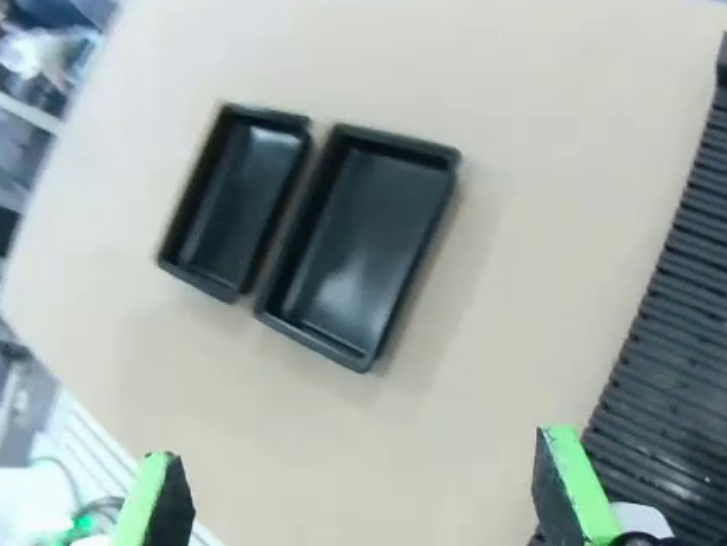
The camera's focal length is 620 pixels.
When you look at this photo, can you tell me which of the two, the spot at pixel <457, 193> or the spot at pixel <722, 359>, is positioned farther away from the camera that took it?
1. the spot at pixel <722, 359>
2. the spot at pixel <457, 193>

2

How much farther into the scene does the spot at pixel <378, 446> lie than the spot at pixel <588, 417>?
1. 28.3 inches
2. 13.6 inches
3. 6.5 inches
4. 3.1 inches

4

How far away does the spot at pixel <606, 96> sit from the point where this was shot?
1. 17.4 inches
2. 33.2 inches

1

